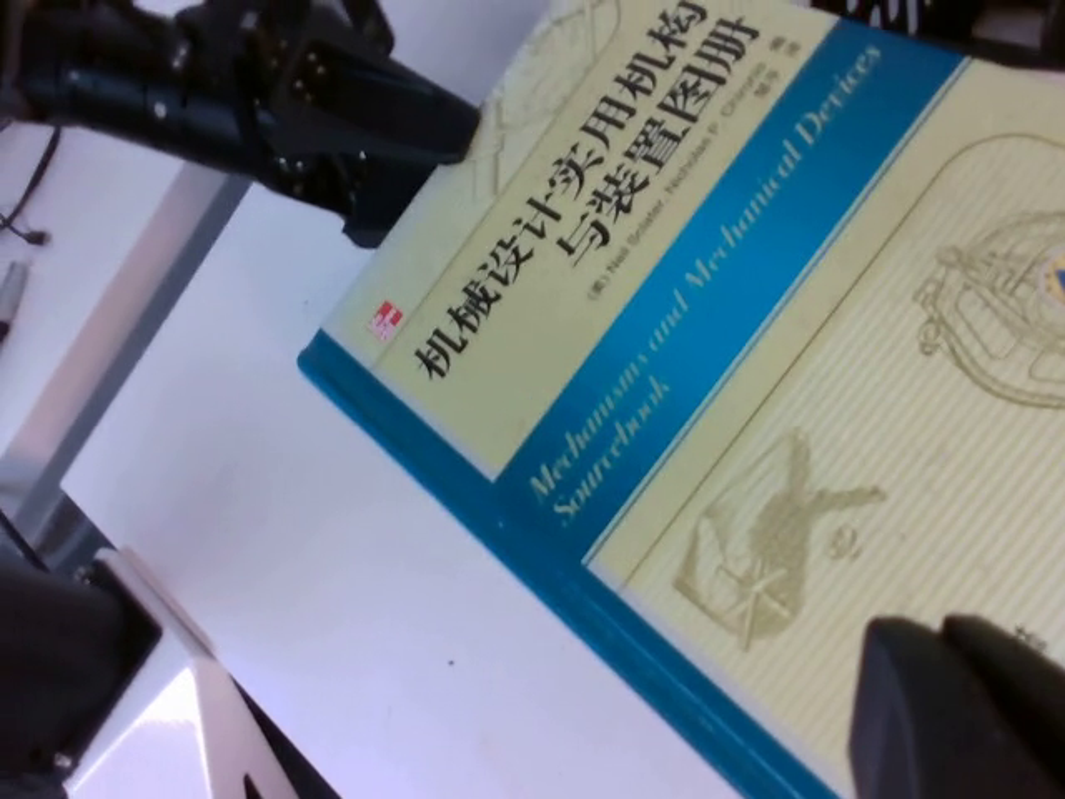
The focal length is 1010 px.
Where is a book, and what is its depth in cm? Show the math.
Position in the image: (711, 342)
Endpoints: (547, 603), (1047, 82)
Apparent span = sqrt((1047 - 547)**2 + (603 - 82)**2) = 722 px
Real span ~ 20.1 cm
Depth = focal length * real span / apparent span = 1010 * 20.1 / 722 = 28.1 cm
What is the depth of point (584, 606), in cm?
29.3
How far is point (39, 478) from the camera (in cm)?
74.2
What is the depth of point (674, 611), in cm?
27.9
